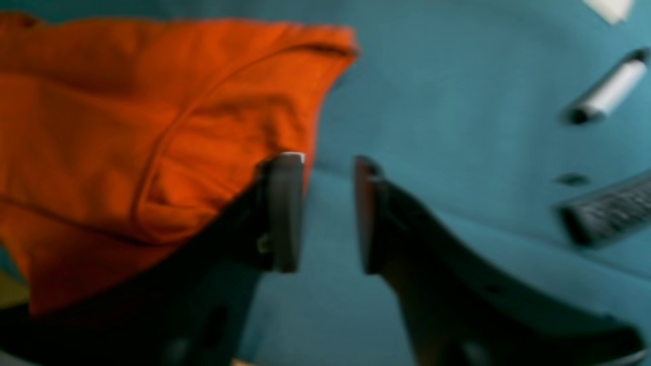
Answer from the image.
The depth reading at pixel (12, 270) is 198 millimetres.
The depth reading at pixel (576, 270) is 252 millimetres.
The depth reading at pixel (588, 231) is 258 millimetres.
